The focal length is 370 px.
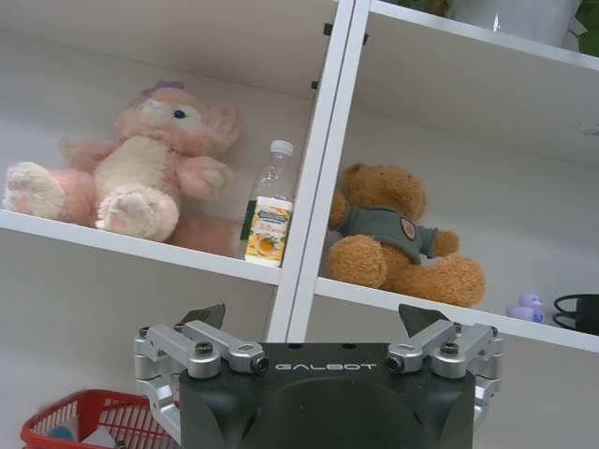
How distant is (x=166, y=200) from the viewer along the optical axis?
438 mm

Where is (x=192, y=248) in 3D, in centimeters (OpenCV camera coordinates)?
(-15.4, 3.3, 55.1)

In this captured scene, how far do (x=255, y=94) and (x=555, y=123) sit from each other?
502 millimetres

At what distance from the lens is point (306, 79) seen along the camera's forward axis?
24.04 inches

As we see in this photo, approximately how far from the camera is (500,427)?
0.609 metres

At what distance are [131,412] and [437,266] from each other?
1.654 feet

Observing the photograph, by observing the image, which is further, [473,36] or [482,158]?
[482,158]

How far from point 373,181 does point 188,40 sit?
14.23 inches

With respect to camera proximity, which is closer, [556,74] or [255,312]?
[556,74]

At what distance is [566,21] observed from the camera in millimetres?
494

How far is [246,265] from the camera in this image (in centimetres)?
38.4

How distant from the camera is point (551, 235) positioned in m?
0.670

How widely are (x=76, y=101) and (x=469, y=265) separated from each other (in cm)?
68.0

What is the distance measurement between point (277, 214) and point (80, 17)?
462 mm

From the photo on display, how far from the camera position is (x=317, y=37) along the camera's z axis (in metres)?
0.508

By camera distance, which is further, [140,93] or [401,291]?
[140,93]

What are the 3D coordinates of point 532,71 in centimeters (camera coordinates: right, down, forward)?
(31.4, -20.5, 48.0)

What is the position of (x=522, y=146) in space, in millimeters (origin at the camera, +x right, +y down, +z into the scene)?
(422, -148, 671)

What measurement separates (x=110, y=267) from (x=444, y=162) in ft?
2.008

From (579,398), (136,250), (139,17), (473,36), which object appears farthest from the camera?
(579,398)

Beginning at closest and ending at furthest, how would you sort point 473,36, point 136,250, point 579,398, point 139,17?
point 136,250 → point 473,36 → point 139,17 → point 579,398

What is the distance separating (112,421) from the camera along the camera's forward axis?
553 millimetres

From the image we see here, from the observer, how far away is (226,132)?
575mm
